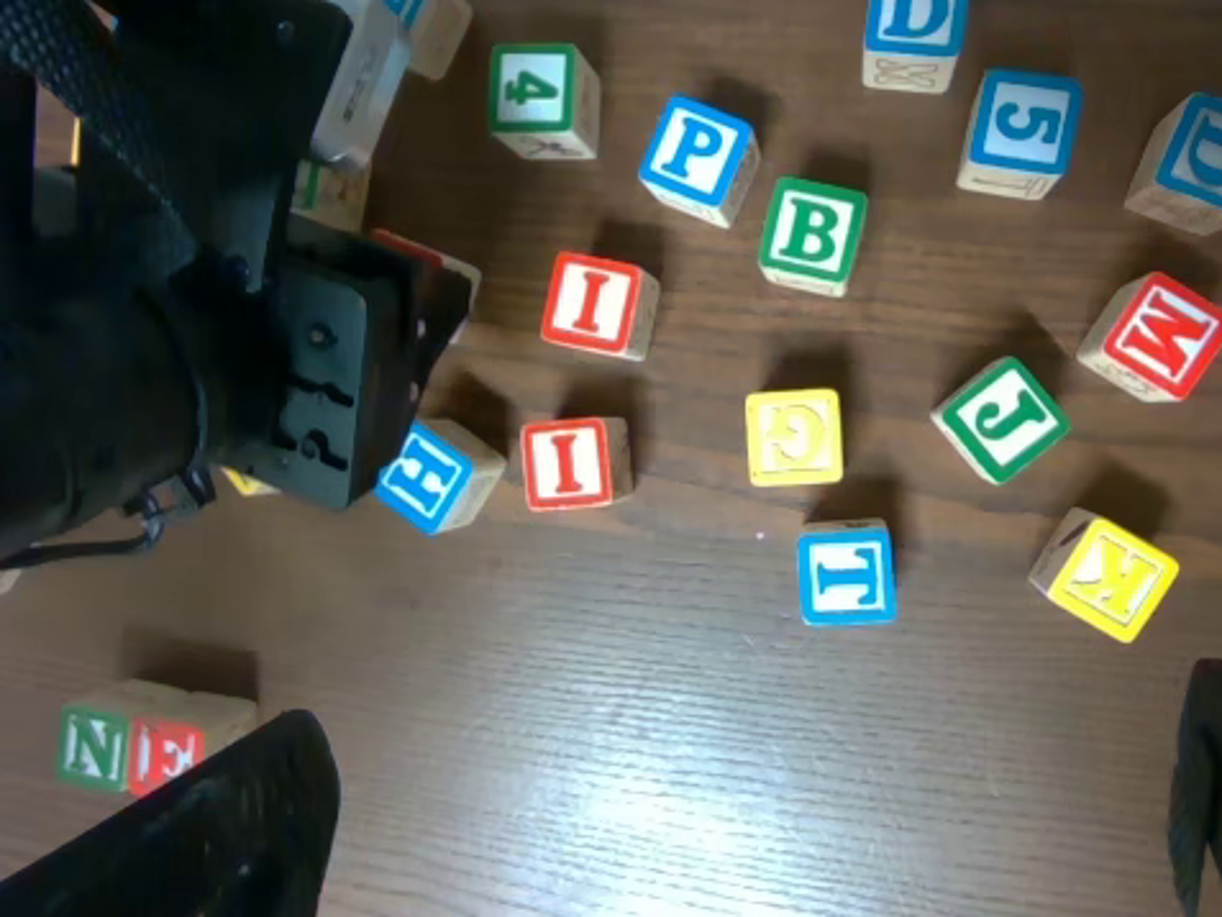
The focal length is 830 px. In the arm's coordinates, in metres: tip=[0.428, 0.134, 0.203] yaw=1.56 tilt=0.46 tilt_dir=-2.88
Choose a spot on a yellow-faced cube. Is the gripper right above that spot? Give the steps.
Yellow-faced cube: pixel (792, 418)
Where the gripper would land: (806, 567)
Gap right in the image ≈ -0.005 m
Gap up in the image ≈ 0.049 m
Image right, in the arm's axes = (cos(yaw), sin(yaw)) = (cos(1.56), sin(1.56)) = (0.011, 1.000)
Image up, in the arm's axes = (-sin(yaw), cos(yaw)) = (-1.000, 0.011)
Move = gap right × image right + gap up × image up = -0.005 × (0.011, 1.000) + 0.049 × (-1.000, 0.011) = (-0.049, -0.004) m
Target = tip + move = (0.428, 0.134) + (-0.049, -0.004) = (0.379, 0.130) m
Length of the move = √((-0.049)² + (-0.004)²) = 0.049 m
Lined up (within 0.02 m)? 0.049 ≥ 0.02, so no
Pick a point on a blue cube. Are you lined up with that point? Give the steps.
Blue cube: pixel (844, 549)
Where the gripper would land: (806, 567)
Gap right in the image ≈ 0.012 m
Gap up in the image ≈ 0.007 m
Image right, in the arm's axes = (cos(yaw), sin(yaw)) = (cos(1.56), sin(1.56)) = (0.011, 1.000)
Image up, in the arm's axes = (-sin(yaw), cos(yaw)) = (-1.000, 0.011)
Move = gap right × image right + gap up × image up = 0.012 × (0.011, 1.000) + 0.007 × (-1.000, 0.011) = (-0.007, 0.012) m
Target = tip + move = (0.428, 0.134) + (-0.007, 0.012) = (0.421, 0.146) m
Length of the move = √((-0.007)² + 0.012²) = 0.014 m
Lined up (within 0.02 m)? 0.014 < 0.02, so yes
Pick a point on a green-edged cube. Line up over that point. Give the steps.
Green-edged cube: pixel (1002, 421)
Where the gripper would land: (806, 567)
Gap right in the image ≈ 0.061 m
Gap up in the image ≈ 0.048 m
Image right, in the arm's axes = (cos(yaw), sin(yaw)) = (cos(1.56), sin(1.56)) = (0.011, 1.000)
Image up, in the arm's axes = (-sin(yaw), cos(yaw)) = (-1.000, 0.011)
Move = gap right × image right + gap up × image up = 0.061 × (0.011, 1.000) + 0.048 × (-1.000, 0.011) = (-0.047, 0.062) m
Target = tip + move = (0.428, 0.134) + (-0.047, 0.062) = (0.381, 0.196) m
Length of the move = √((-0.047)² + 0.062²) = 0.078 m
Already lined up (within 0.02 m)? 0.078 ≥ 0.02, so no
